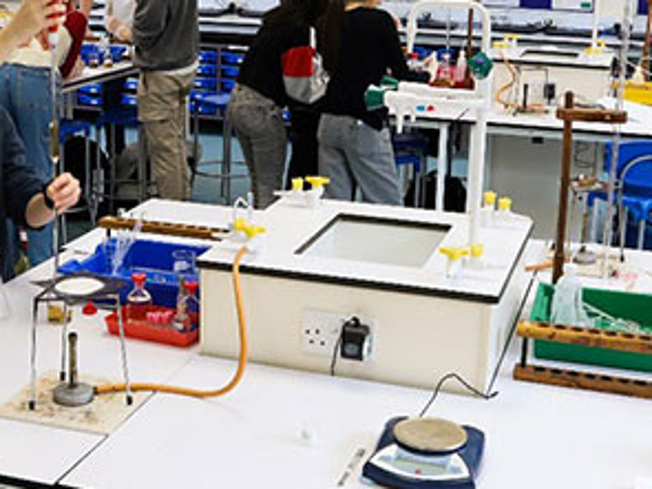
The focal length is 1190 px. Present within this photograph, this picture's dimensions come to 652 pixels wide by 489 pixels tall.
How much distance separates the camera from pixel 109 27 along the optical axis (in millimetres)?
6737

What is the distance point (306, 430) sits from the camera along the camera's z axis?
1.96m

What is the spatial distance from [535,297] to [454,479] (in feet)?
2.40

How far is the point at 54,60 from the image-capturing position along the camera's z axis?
231 centimetres

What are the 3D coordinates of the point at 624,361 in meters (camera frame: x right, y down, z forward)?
(0.54, 0.21, 2.23)

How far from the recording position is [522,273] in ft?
8.62

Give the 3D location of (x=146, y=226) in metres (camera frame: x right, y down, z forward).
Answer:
(-0.41, -0.04, 2.72)

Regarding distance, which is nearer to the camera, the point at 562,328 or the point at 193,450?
the point at 193,450

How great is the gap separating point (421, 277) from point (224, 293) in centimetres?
37

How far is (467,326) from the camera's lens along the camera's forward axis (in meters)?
2.13

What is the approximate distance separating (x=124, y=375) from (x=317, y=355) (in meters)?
0.36

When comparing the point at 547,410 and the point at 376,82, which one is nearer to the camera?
the point at 547,410

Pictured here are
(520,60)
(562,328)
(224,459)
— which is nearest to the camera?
(224,459)

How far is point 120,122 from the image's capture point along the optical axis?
5906 millimetres

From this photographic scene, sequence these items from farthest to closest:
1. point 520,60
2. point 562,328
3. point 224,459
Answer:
point 520,60, point 562,328, point 224,459

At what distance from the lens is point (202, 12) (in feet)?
27.4

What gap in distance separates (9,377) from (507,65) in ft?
11.8

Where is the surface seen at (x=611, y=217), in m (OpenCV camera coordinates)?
(0.69, -0.07, 2.95)

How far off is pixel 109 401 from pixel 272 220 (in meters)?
0.64

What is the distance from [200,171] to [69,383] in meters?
5.27

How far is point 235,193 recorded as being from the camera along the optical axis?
665 cm

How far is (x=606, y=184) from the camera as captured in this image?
3517 millimetres

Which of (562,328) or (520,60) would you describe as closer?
(562,328)
